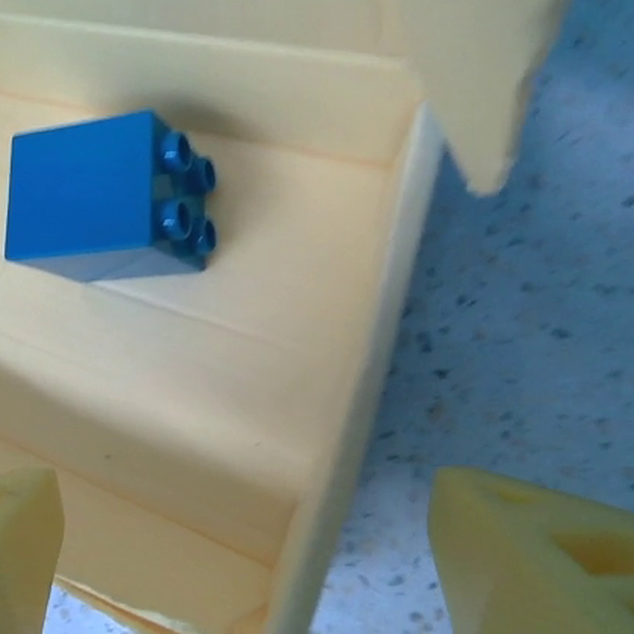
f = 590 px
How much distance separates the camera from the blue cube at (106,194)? 0.133m.
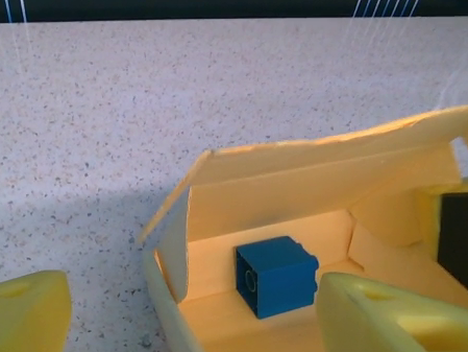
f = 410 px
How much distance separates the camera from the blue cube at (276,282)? 0.238m.
